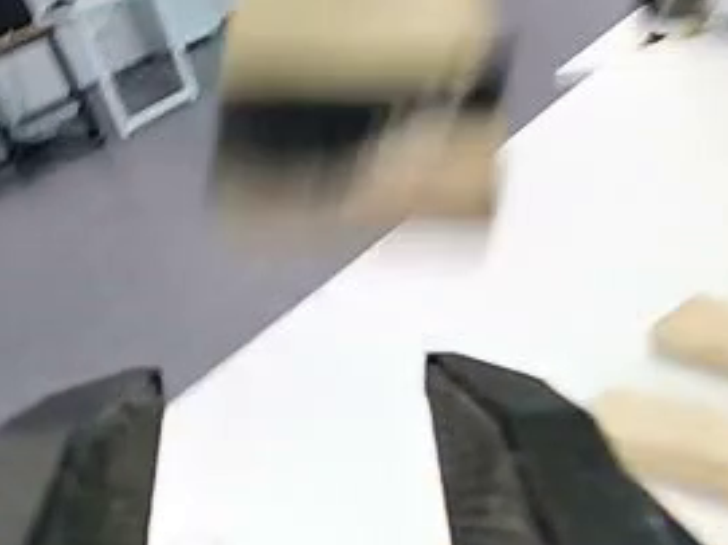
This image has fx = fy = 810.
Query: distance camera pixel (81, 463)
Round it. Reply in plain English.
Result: It's roughly 7 centimetres from the lens.
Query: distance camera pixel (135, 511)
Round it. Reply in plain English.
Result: It's roughly 8 centimetres from the lens.
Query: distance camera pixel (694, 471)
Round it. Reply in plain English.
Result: It's roughly 34 centimetres from the lens.
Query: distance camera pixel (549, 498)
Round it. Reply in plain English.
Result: It's roughly 7 centimetres from the lens.
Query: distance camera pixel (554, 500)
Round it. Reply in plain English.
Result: It's roughly 7 centimetres from the lens.
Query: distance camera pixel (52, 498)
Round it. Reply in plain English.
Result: It's roughly 6 centimetres from the lens.
